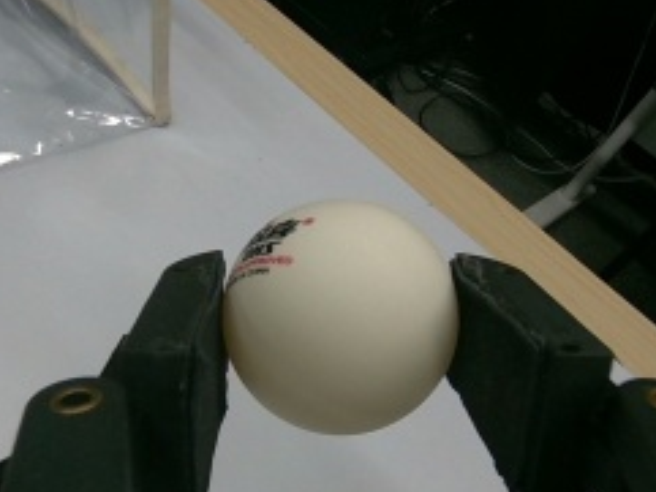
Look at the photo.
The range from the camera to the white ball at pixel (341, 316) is 8.5 centimeters.
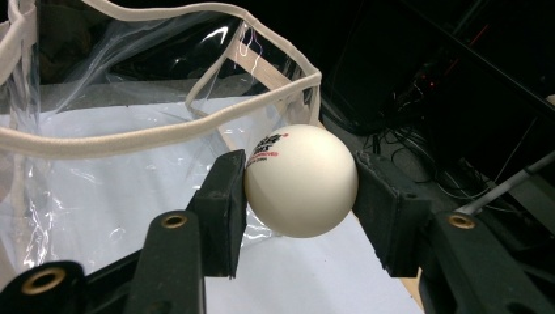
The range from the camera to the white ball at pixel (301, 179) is 8.6 centimeters.
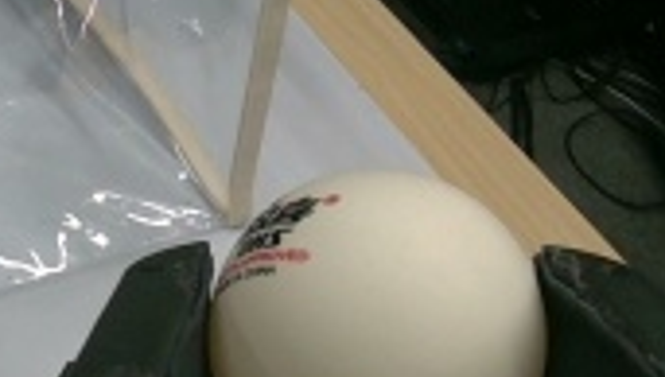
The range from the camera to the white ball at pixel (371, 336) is 8.5 centimeters.
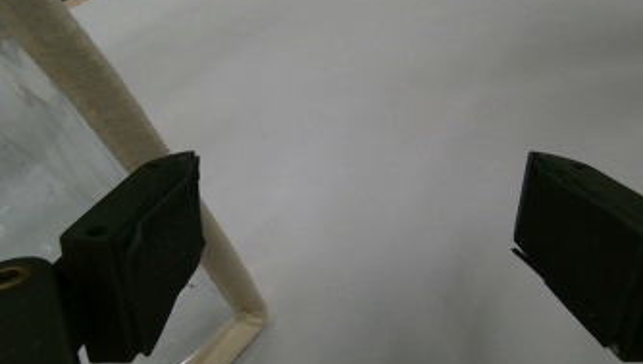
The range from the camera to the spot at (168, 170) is 8.3 centimeters.
